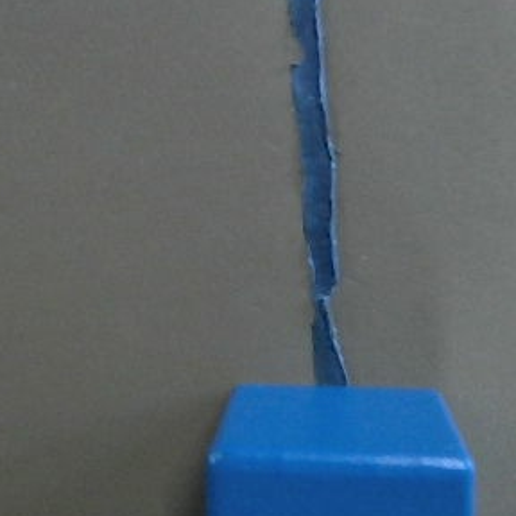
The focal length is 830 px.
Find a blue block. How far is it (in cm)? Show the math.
Pixel: (339, 482)
Endpoints: (208, 498), (472, 498)
Apparent span = 472 - 208 = 264 px
True span: about 4.9 cm
Distance from the camera = focal length * true span / apparent span = 830 * 4.9 / 264 = 15.4 cm
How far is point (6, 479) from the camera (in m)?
0.214
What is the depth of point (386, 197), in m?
0.202
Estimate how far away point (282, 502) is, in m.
0.155
